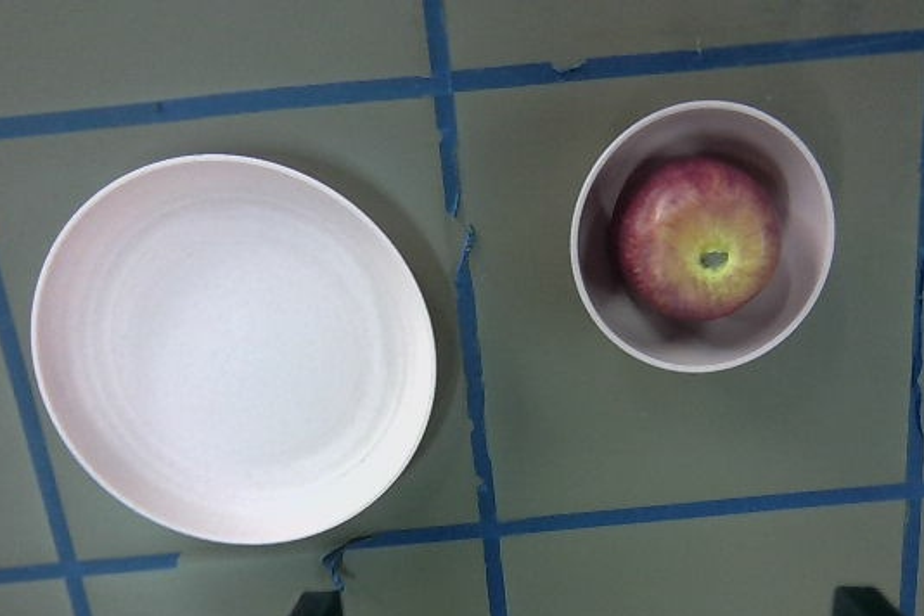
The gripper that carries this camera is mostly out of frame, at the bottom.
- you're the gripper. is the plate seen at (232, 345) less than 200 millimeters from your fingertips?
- no
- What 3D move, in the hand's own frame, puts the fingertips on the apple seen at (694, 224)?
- 56 millimeters right; 79 millimeters up; 212 millimeters forward
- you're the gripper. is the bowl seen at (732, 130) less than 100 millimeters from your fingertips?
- no
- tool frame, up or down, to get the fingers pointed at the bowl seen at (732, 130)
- up
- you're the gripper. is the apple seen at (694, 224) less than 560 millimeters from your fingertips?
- yes
